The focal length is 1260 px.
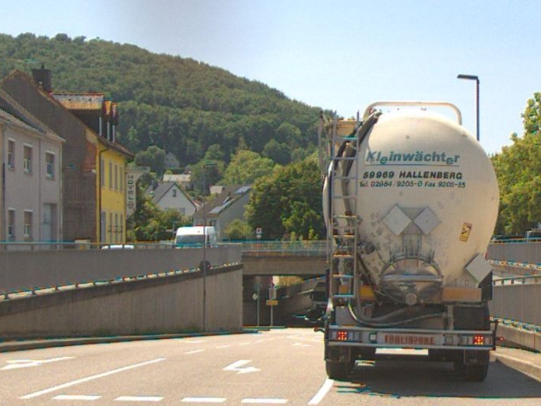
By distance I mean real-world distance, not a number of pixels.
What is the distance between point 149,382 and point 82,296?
20401 mm

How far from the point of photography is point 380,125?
56.8 ft

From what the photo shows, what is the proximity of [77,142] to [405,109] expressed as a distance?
64304 mm

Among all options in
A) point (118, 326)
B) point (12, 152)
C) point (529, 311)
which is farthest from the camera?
point (12, 152)

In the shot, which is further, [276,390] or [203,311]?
[203,311]

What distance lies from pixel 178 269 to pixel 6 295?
28.1 metres

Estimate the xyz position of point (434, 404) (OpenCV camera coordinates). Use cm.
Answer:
(198, 232, 1503)

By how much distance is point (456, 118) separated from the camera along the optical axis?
56.9ft

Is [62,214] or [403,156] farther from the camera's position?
[62,214]

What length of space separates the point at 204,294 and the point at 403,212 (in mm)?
49175

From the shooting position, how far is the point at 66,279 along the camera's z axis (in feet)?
122

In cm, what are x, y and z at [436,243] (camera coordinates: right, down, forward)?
(224, 52, 1687)

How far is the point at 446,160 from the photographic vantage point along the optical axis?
1699cm

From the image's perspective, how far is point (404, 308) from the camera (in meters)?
17.4

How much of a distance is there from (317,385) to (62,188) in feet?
172

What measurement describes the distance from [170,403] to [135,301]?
32.9m

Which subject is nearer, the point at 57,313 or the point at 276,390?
the point at 276,390

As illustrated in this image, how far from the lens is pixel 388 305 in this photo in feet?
64.2

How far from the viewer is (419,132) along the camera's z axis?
675 inches

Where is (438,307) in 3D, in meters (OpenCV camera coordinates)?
(2.62, 1.56, 19.52)

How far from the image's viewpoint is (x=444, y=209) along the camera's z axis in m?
16.9

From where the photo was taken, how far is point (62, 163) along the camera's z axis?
6929cm

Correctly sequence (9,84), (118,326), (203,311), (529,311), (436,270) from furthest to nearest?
(9,84)
(203,311)
(118,326)
(529,311)
(436,270)
